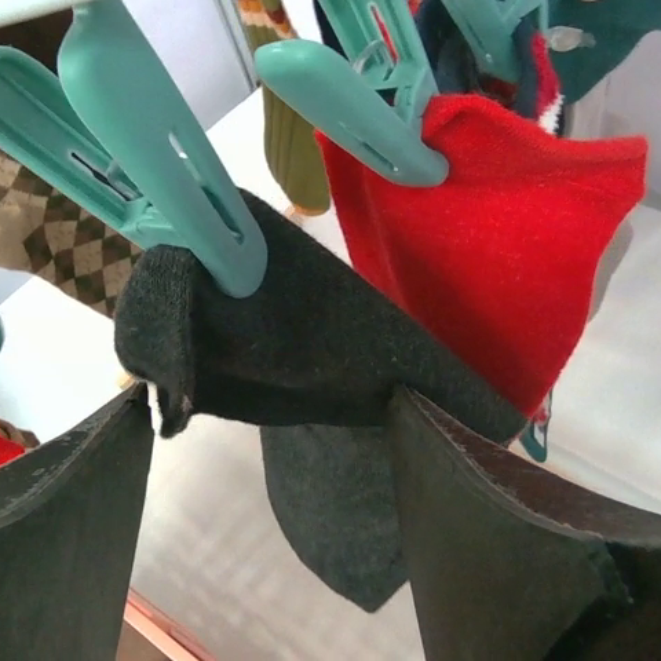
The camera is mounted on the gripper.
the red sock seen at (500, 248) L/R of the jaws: right
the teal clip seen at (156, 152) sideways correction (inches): left by 0.7
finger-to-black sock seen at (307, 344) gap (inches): 1.0
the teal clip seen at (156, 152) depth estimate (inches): 3.7
